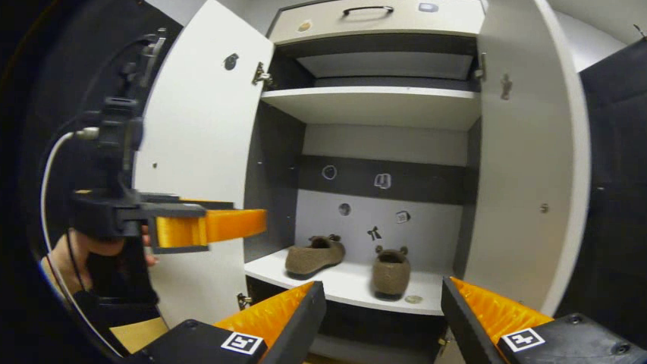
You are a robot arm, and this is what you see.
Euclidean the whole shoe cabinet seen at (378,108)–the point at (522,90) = 14.6 inches
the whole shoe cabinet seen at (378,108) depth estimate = 20.5 inches
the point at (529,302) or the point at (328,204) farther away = the point at (328,204)
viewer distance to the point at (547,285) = 3.8 inches
